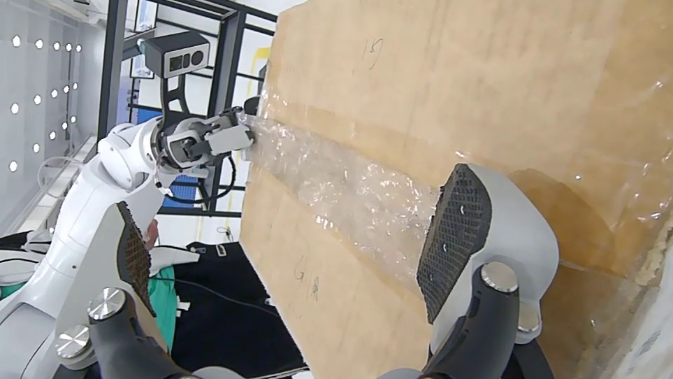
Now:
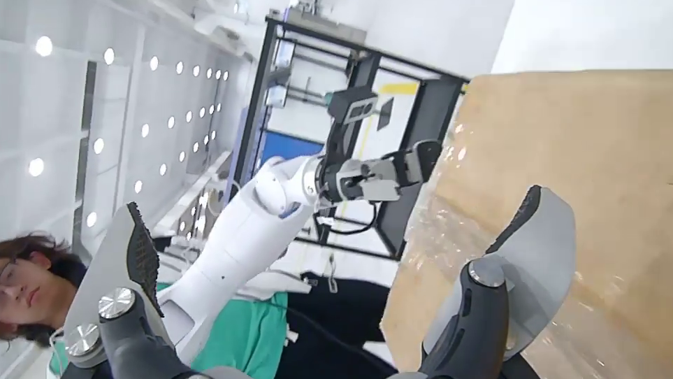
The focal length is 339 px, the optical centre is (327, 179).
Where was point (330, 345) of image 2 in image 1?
[229, 307]
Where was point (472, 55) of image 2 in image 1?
hidden
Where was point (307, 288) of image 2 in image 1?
[195, 257]
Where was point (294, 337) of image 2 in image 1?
[186, 306]
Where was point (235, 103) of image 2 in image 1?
[94, 79]
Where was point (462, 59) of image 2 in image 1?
hidden
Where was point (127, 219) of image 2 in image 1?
on the gripper
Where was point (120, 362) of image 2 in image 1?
on the gripper
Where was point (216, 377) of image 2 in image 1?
on the gripper
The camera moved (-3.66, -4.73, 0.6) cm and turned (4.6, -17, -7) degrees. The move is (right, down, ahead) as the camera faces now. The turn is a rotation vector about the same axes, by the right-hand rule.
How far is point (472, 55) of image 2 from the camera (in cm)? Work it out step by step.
In image 1: hidden, so can't triangulate
Estimated depth ≈ 186.4 cm
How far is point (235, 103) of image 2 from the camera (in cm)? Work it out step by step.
In image 1: (94, 79)
Lens distortion: small
Corrected for the turn = (94, 79) rotated by (-4.6, 17, 7) degrees = (233, 101)
Shift in x = 233 - 235 = -2 px, too small to triangulate
Estimated depth ≈ 613.6 cm
